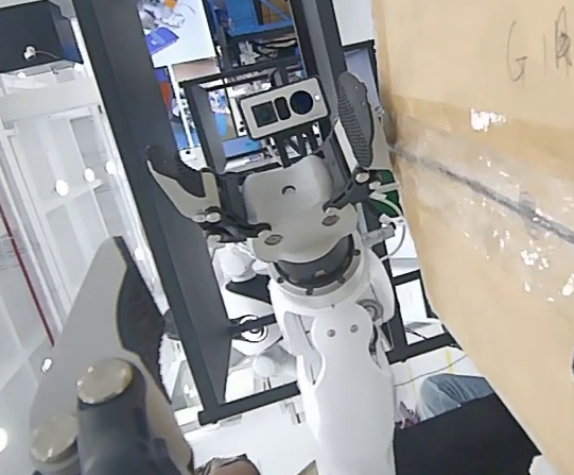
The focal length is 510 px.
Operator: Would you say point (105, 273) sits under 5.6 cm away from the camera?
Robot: no
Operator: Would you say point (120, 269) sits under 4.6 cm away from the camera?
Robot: no
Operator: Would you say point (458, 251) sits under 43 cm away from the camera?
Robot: yes
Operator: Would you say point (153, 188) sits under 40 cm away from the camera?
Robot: no
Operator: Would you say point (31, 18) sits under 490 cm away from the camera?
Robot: yes
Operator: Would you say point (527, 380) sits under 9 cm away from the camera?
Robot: no
